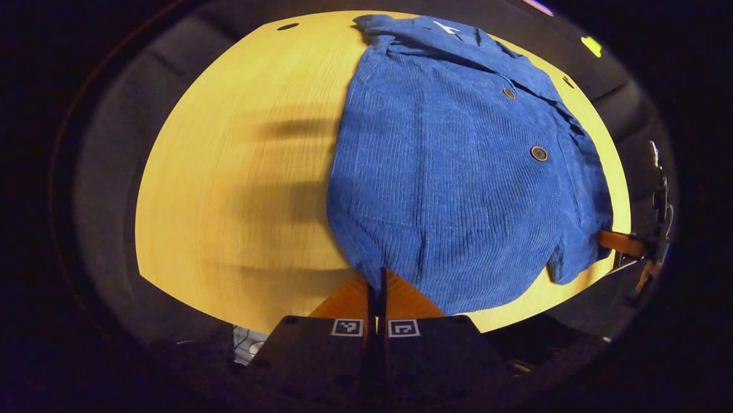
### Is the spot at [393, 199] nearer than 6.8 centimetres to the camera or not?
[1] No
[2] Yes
[1] No

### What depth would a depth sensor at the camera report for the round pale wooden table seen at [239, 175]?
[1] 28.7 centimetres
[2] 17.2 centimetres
[2] 17.2 centimetres

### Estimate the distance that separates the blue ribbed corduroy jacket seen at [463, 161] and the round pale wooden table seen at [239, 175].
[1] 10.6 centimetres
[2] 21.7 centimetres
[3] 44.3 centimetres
[2] 21.7 centimetres

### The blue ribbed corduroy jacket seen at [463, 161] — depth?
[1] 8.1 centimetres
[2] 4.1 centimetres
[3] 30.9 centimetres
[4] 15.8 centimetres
[4] 15.8 centimetres

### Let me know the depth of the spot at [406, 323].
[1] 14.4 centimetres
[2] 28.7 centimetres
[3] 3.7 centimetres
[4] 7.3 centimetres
[4] 7.3 centimetres

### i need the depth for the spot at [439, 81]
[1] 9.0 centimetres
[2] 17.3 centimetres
[2] 17.3 centimetres

